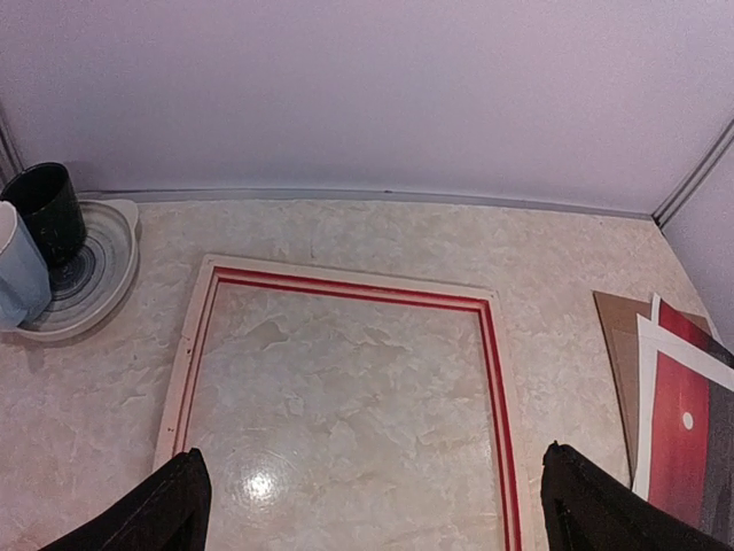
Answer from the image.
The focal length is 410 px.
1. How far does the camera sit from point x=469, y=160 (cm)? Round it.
55
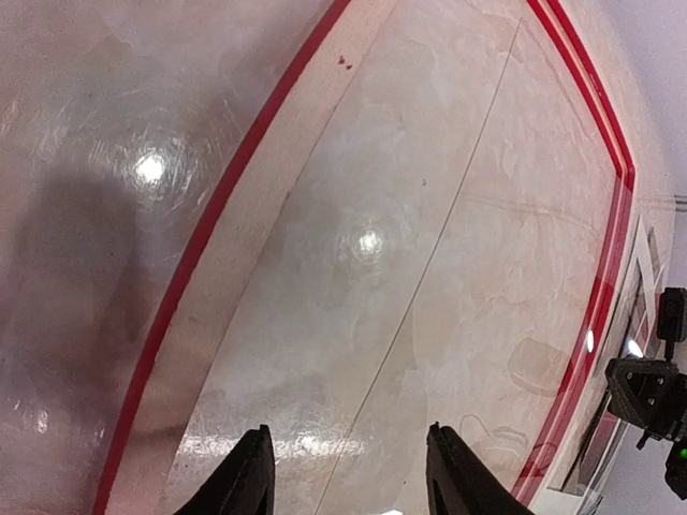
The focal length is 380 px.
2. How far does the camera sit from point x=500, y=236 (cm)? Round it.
20
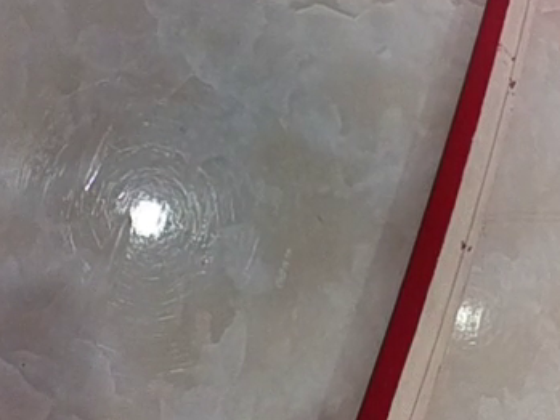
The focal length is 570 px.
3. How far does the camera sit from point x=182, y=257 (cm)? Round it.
19
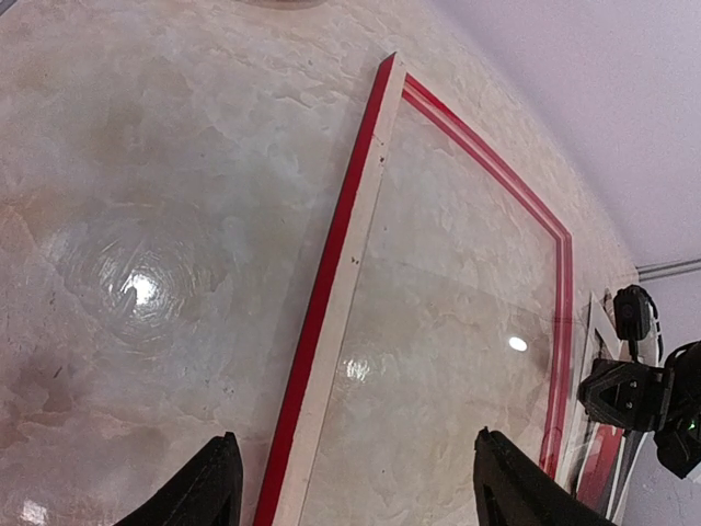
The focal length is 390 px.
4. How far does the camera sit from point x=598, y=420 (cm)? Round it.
31
